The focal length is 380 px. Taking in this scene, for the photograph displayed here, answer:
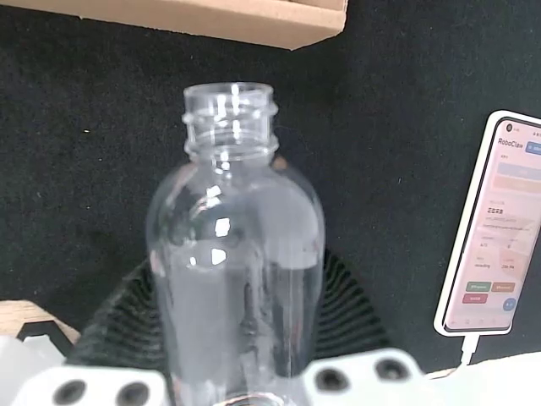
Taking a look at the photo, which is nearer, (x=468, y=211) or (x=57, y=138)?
(x=57, y=138)

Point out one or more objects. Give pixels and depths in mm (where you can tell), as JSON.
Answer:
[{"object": "phone", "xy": [494, 229], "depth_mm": 269}, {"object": "held bottle", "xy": [232, 229]}, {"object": "cardboard box", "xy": [212, 17], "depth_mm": 144}]

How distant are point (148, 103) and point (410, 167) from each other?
15.8 cm

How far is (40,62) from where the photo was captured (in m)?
0.170

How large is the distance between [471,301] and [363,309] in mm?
221

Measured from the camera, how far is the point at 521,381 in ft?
1.037

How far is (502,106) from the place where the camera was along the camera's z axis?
248mm

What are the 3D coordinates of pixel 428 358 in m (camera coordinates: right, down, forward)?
(0.117, 0.115, 0.279)

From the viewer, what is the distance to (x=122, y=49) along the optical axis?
179 millimetres

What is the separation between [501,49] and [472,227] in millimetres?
115

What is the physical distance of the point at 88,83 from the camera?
0.178 meters

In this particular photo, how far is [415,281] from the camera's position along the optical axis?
260mm

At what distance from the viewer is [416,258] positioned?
25.6 cm

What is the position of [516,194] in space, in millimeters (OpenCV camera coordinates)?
(174, -3, 268)

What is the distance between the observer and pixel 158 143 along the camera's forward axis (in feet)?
0.635

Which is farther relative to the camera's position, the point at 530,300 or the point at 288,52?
the point at 530,300
